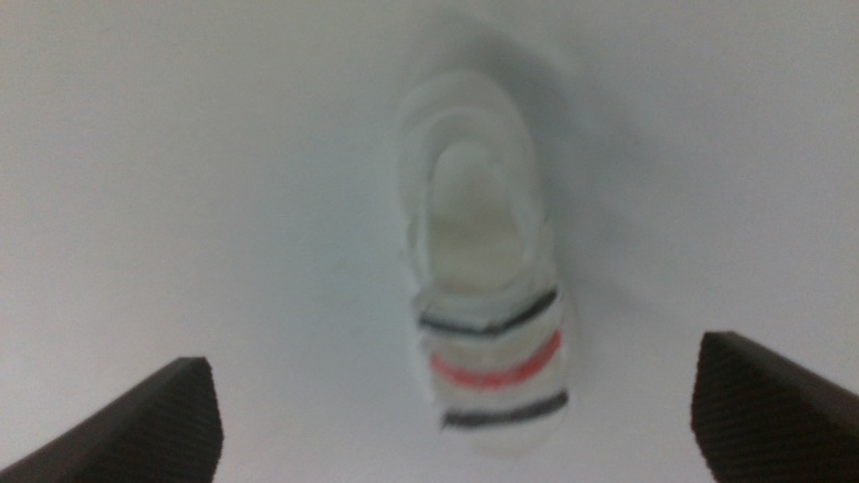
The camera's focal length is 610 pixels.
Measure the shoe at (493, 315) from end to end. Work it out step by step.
Real size ~ 14.2 cm
Edges: (459, 70), (512, 451)
Size in the image = sqrt((512 - 459)**2 + (451 - 70)**2) = 385 px
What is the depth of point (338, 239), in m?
0.21
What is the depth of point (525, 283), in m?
0.17
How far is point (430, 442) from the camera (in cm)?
23.3
